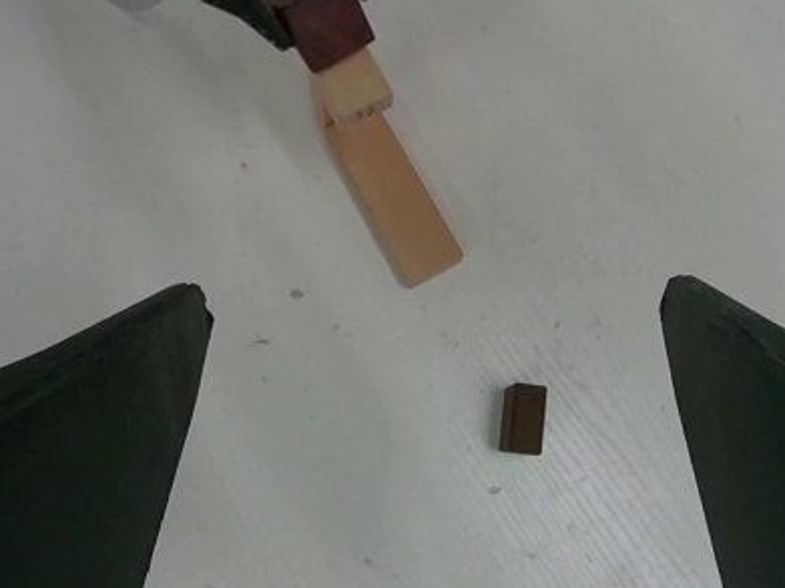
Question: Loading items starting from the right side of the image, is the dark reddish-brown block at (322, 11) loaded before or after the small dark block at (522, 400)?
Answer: after

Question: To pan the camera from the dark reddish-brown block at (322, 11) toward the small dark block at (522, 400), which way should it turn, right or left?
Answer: right

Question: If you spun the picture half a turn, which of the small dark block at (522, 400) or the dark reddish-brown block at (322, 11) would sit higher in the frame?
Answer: the small dark block

